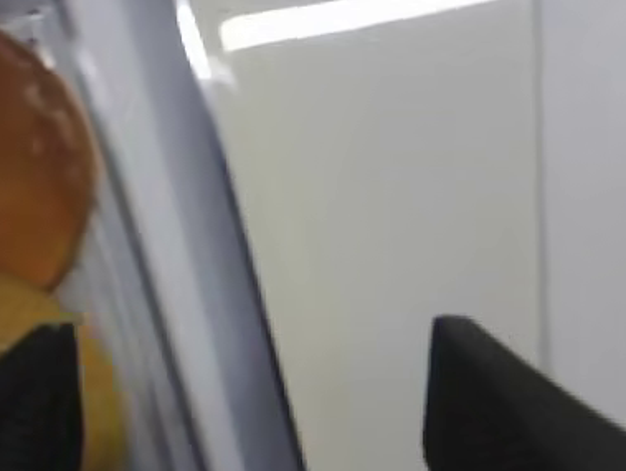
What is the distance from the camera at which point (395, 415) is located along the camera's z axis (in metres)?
0.248

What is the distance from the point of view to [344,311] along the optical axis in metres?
0.244

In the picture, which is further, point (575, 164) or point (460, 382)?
point (575, 164)

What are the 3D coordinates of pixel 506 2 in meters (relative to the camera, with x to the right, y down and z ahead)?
(0.056, -0.068, 0.243)

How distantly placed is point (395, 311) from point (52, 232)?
103mm

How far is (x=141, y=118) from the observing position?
236 millimetres

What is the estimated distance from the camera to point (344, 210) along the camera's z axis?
0.796 ft

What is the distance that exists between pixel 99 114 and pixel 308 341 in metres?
0.092

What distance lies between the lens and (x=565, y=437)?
3.39 inches

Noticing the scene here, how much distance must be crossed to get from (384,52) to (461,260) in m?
0.066

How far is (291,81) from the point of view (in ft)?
0.783

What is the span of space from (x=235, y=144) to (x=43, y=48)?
0.063 m

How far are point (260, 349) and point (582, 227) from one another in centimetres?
10.3

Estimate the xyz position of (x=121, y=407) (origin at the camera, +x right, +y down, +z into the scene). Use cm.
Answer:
(-5.2, 4.7, 21.9)

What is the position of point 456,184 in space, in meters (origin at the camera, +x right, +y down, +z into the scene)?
(0.043, -0.015, 0.245)

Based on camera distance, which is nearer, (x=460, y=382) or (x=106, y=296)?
(x=460, y=382)

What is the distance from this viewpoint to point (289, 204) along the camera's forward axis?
0.241 m

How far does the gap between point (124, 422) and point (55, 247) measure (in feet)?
0.170

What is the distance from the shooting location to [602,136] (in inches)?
9.77

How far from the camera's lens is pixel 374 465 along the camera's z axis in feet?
0.814

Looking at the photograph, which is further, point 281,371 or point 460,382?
point 281,371
